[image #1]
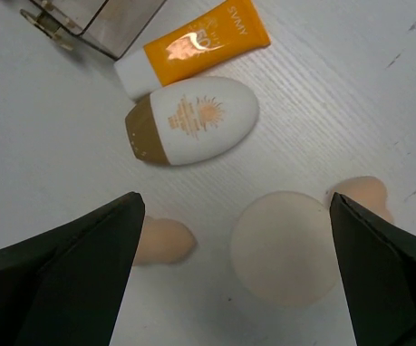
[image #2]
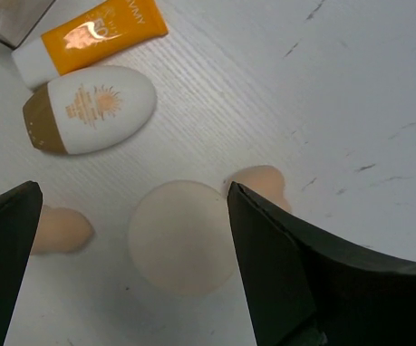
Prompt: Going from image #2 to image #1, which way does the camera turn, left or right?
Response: Left.

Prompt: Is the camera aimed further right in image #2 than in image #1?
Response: Yes.

